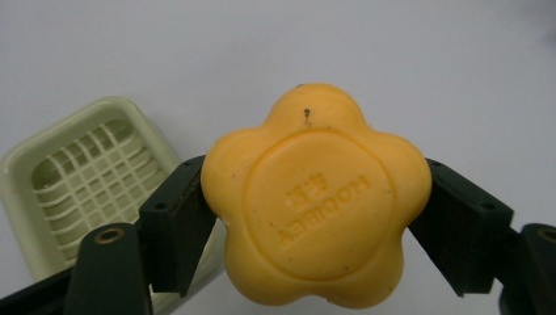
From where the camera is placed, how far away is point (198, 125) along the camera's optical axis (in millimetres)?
204

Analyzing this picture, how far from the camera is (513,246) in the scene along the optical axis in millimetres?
65

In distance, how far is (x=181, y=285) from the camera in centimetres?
7.0

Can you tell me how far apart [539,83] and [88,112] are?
31.9 cm

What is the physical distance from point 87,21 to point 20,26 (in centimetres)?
5.5

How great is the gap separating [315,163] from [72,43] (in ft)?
0.858

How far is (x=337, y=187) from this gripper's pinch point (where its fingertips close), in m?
0.048

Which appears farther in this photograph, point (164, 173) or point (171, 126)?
point (171, 126)

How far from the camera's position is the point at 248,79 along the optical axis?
0.218 m

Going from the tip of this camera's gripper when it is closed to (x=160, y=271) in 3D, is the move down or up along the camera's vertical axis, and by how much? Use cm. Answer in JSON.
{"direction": "down", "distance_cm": 2.0}

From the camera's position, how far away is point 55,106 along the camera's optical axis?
0.689ft

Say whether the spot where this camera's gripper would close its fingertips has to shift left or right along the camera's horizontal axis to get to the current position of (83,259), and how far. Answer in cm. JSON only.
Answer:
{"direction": "left", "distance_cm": 4.9}

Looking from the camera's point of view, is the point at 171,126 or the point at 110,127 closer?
the point at 110,127

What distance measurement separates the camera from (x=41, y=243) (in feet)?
0.480

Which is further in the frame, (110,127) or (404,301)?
(110,127)

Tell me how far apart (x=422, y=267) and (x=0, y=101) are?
0.315 metres

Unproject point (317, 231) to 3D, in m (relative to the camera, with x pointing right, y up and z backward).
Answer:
(0.009, -0.017, -0.067)

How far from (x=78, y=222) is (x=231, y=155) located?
0.144m

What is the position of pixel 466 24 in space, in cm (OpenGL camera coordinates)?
(15.8, 11.2, -23.8)

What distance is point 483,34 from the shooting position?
234mm

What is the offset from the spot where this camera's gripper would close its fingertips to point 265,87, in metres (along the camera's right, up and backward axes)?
(-0.019, 0.061, -0.102)

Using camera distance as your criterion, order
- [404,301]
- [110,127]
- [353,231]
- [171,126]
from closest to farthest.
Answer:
1. [353,231]
2. [404,301]
3. [110,127]
4. [171,126]

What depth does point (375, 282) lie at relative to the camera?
0.070m

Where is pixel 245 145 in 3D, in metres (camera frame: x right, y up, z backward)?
(-0.008, 0.003, -0.070)

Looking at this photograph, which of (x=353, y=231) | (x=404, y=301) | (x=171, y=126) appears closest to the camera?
(x=353, y=231)

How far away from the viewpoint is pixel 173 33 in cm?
23.6

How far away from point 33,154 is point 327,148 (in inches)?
7.27
